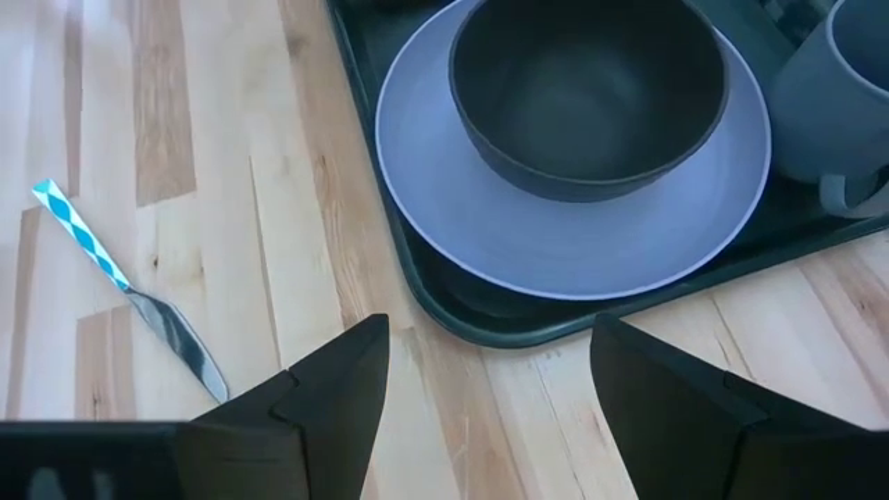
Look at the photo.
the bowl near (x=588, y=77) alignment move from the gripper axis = right by 8.3 cm, up by 6.1 cm
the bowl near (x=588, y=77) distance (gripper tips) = 24.9 cm
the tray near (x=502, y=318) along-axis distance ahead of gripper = 14.6 cm
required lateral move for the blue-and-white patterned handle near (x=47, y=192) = left
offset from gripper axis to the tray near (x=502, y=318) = right by 2.2 cm, down by 7.7 cm
